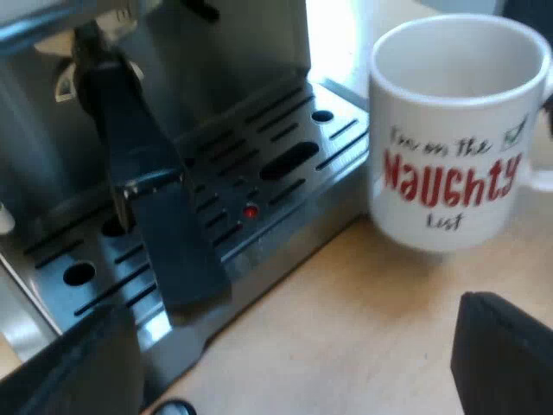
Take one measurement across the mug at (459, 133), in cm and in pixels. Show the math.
Physical size ~ 7.6 cm
Endpoints: (370, 130), (531, 136)
Size in the image = sqrt((531 - 370)**2 + (136 - 130)**2) = 161 px
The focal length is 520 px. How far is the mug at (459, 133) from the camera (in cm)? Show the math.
Distance from the camera = focal length * physical size / size in the image = 520 * 7.6 / 161 = 24.5 cm
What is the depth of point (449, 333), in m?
0.359
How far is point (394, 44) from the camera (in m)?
0.267
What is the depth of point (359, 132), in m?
0.412
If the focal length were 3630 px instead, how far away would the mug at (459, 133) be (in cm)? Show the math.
Distance from the camera = focal length * physical size / size in the image = 3630 * 7.6 / 161 = 171.4 cm
